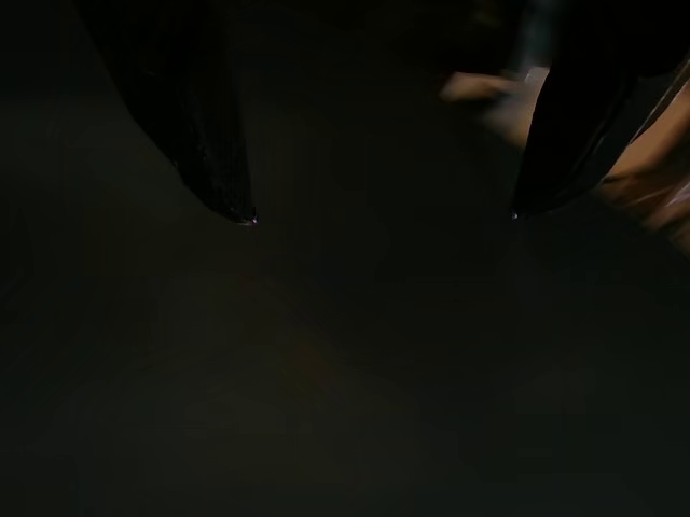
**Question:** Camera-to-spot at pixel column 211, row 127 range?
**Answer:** 7.8 centimeters.

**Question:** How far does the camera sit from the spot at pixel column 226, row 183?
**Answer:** 9.2 centimeters.

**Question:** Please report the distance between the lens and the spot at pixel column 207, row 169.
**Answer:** 8.4 centimeters.

